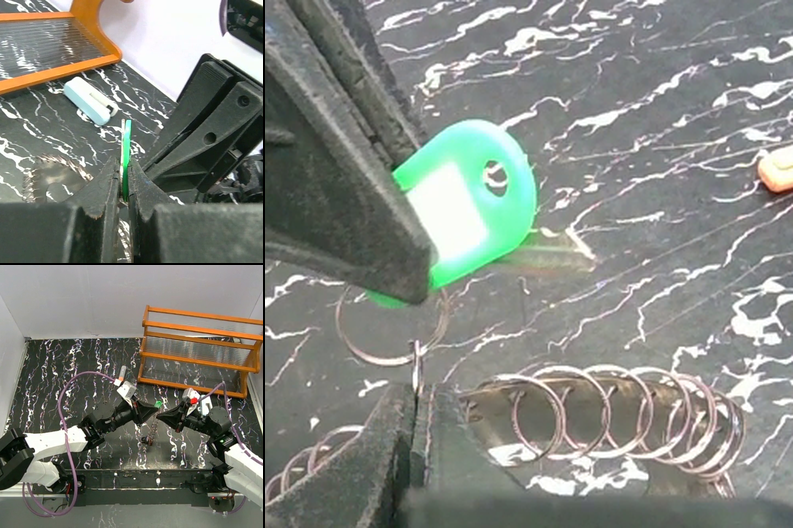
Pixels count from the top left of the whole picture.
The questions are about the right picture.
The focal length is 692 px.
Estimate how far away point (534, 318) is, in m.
0.373
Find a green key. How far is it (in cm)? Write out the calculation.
Position in the image: (464, 221)
Edges: (447, 128), (492, 262)
Size in the image = sqrt((492 - 447)^2 + (262 - 128)^2) = 141 px
Physical size: about 2.2 cm
Depth = focal length * physical size / size in the image = 692 * 2.2 / 141 = 10.8 cm
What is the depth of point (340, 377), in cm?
37.3
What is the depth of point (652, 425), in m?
0.327
